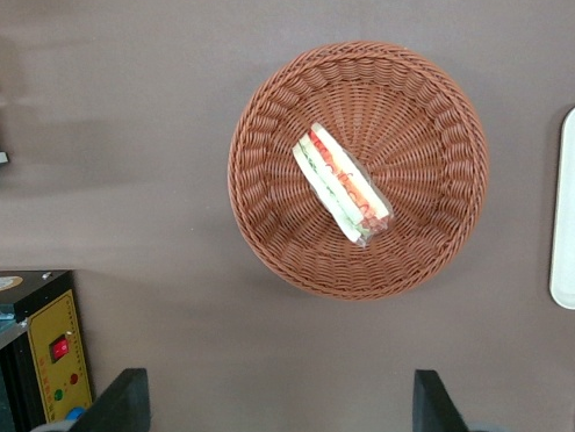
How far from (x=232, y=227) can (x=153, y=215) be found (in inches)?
4.11

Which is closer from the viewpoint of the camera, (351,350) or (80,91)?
(80,91)

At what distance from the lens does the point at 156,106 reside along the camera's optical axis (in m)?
0.570

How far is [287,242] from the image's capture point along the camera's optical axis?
0.567 m

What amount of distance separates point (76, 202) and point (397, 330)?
46.0cm

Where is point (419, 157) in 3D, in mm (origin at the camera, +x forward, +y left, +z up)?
(537, -160, 71)

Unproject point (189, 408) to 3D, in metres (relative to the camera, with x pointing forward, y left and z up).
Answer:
(0.658, 0.142, -0.281)

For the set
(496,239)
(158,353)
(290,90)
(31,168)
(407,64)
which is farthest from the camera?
(158,353)

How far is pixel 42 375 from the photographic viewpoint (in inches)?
21.44

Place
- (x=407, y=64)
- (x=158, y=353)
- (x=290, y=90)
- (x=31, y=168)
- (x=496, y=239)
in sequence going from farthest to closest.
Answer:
1. (x=158, y=353)
2. (x=31, y=168)
3. (x=496, y=239)
4. (x=290, y=90)
5. (x=407, y=64)

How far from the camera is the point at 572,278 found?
561 millimetres

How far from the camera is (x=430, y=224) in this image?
0.548m

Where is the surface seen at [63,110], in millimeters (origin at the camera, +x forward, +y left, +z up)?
(583, 278, 130)

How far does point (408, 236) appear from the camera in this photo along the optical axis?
557mm

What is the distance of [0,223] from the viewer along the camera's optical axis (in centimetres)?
62.4

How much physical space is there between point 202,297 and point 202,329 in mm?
47

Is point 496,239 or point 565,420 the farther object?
point 565,420

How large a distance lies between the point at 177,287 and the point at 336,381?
0.846ft

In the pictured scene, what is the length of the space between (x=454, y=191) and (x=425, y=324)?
191 mm

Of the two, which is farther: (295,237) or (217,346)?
(217,346)

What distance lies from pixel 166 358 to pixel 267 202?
0.902 feet

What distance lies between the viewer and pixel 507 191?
1.801 feet

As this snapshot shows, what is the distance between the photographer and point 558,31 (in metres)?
0.506
